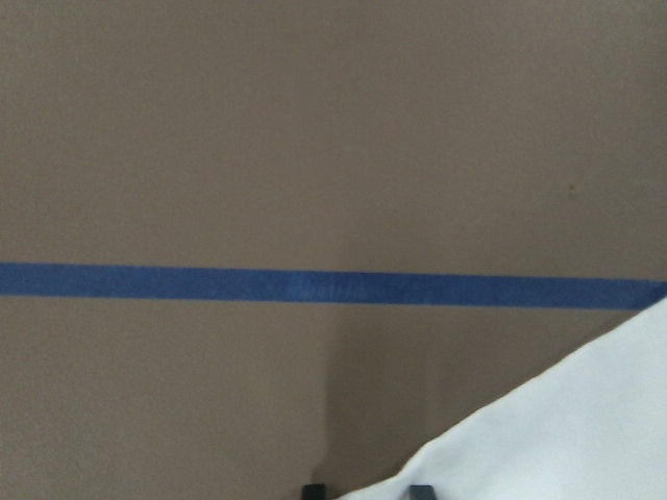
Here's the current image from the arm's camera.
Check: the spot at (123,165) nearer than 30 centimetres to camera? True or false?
True.
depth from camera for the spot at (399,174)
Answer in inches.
~6.0 inches.
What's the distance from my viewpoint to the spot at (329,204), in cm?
~15.2 centimetres.
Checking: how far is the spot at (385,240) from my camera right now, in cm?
~15.3 centimetres.
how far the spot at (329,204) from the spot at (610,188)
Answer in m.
~0.091 metres.
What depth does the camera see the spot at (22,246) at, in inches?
~5.8 inches.
